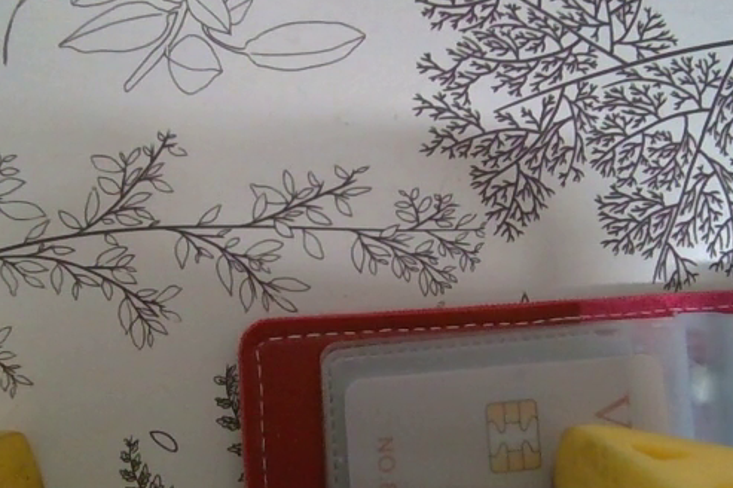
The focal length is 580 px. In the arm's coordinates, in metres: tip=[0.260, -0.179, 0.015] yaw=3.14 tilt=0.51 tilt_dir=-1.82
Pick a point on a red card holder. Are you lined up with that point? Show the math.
Red card holder: at (283, 348)
Where the gripper would land: (313, 449)
Error right in the picture ≈ -0.005 m
Error up in the picture ≈ 0.016 m
Picture right, in the arm's axes = (cos(yaw), sin(yaw)) = (cos(3.14), sin(3.14)) = (-1.000, 0.002)
Picture up, in the arm's axes = (-sin(yaw), cos(yaw)) = (-0.002, -1.000)
Move = error right × picture right + error up × picture up = -0.005 × (-1.000, 0.002) + 0.016 × (-0.002, -1.000) = (0.005, -0.016) m
Target = tip + move = (0.260, -0.179) + (0.005, -0.016) = (0.265, -0.195) m
Length of the move = √(0.005² + (-0.016)²) = 0.017 m
Lined up (within 0.02 m)? 0.017 < 0.02, so yes
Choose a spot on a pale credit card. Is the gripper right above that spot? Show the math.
Pale credit card: at (451, 448)
Where the gripper would land: (313, 449)
Error right in the picture ≈ 0.021 m
Error up in the picture ≈ 0.000 m
Picture right, in the arm's axes = (cos(yaw), sin(yaw)) = (cos(3.14), sin(3.14)) = (-1.000, 0.002)
Picture up, in the arm's axes = (-sin(yaw), cos(yaw)) = (-0.002, -1.000)
Move = error right × picture right + error up × picture up = 0.021 × (-1.000, 0.002) + 0.000 × (-0.002, -1.000) = (-0.021, 0.000) m
Target = tip + move = (0.260, -0.179) + (-0.021, 0.000) = (0.239, -0.179) m
Length of the move = √((-0.021)² + 0.000²) = 0.021 m
Lined up (within 0.02 m)? 0.021 ≥ 0.02, so no
